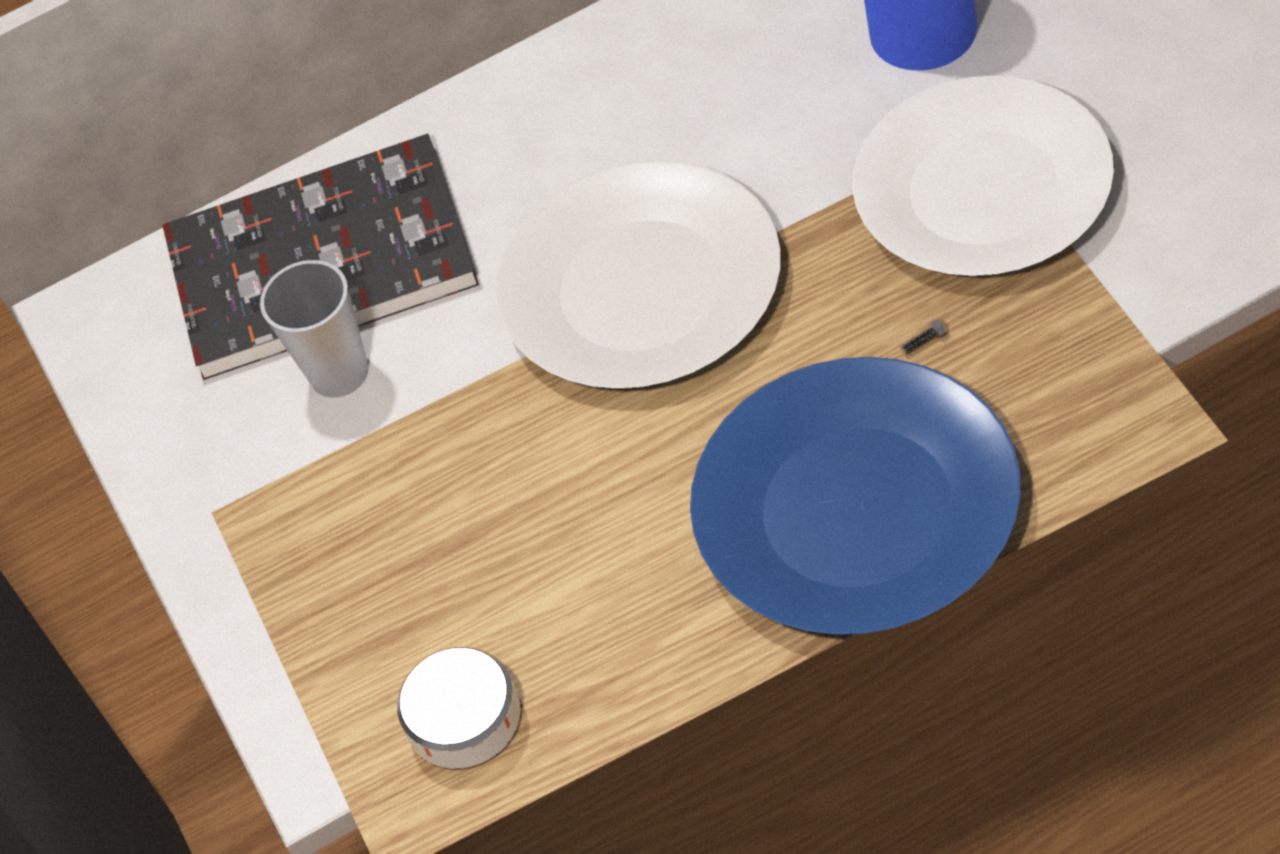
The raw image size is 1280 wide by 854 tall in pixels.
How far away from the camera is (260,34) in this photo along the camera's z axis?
7.605 feet

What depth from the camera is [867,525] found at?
193.8 cm

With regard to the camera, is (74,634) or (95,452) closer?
(95,452)

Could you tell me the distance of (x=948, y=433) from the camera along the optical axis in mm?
1964

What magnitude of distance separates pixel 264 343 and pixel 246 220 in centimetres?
13.3

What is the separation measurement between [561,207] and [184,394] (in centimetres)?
34.1

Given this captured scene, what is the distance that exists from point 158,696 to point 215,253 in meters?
0.913

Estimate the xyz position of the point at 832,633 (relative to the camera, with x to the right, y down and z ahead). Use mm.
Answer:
(136, 146, 1867)

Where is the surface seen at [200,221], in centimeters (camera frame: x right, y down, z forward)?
(-36.9, -17.3, 221.2)

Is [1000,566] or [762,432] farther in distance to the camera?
[1000,566]

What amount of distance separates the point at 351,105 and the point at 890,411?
69.6cm

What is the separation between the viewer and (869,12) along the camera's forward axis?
217.3cm

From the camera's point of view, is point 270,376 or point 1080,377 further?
point 270,376

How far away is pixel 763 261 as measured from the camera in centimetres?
208.1

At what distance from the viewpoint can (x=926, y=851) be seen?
8.812ft

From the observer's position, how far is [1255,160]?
81.69 inches

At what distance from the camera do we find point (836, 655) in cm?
283.6
